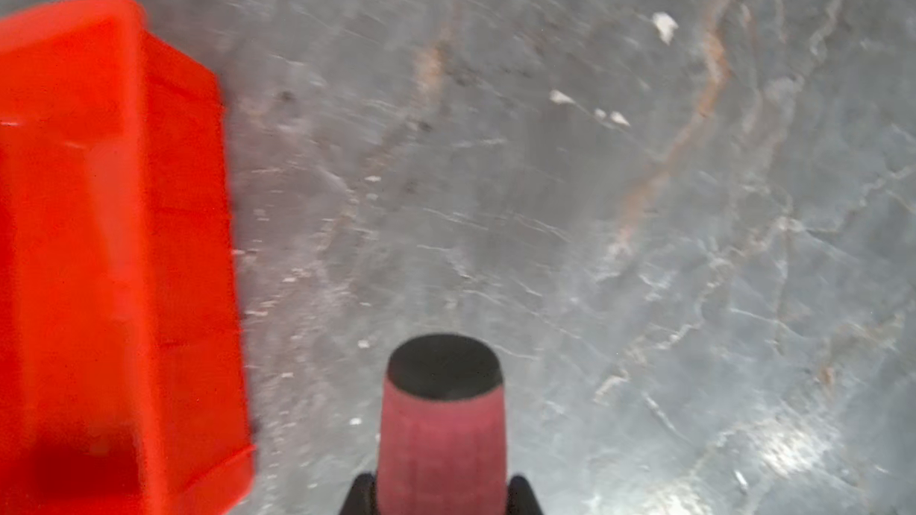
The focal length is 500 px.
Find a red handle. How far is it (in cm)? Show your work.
Location: (444, 400)
Edges: (377, 497), (506, 497)
Size in pixels = 506 - 377 = 129 px
True size: about 1.9 cm
Distance = focal length * true size / size in pixels = 500 * 1.9 / 129 = 7.4 cm
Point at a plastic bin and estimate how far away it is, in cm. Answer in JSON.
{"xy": [56, 409], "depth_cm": 23.9}
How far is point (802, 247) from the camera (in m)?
0.184
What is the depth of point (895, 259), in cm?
17.8
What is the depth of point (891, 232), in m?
0.178
